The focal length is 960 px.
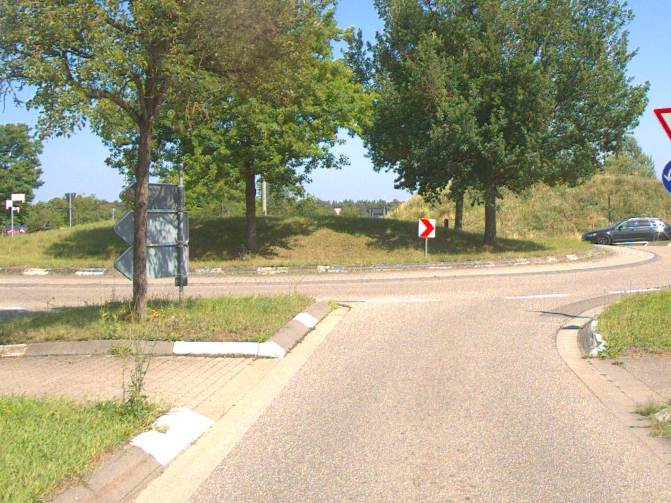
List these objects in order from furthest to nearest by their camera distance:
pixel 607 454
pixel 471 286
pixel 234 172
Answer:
pixel 234 172 → pixel 471 286 → pixel 607 454

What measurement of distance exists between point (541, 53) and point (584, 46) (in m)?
1.50

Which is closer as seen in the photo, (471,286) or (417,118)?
(471,286)

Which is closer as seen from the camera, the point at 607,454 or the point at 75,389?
the point at 607,454

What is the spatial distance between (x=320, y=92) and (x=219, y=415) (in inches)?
740

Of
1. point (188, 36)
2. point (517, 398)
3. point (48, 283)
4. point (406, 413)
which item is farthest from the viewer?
point (48, 283)

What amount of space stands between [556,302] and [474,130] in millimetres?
10844

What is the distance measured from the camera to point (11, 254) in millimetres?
29848

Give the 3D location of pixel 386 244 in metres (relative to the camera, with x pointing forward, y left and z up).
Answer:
(29.93, -1.60, 0.22)

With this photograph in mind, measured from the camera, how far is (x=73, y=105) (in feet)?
33.1

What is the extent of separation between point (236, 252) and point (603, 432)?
841 inches

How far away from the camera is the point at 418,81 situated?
95.1 ft

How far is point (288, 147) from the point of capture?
26.1 metres

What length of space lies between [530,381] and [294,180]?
17772mm

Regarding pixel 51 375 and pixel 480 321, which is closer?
pixel 51 375

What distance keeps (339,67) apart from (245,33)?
16.4 m

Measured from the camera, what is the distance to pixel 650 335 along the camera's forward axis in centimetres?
1183

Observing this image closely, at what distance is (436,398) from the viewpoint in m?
8.64

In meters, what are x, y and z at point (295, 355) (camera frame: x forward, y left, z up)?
(11.58, 0.48, -1.18)

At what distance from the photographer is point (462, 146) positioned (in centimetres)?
2785

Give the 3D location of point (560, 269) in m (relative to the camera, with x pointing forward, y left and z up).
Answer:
(25.90, -6.17, -0.48)

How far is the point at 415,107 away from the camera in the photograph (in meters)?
33.3

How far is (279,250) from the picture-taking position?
28.4 m
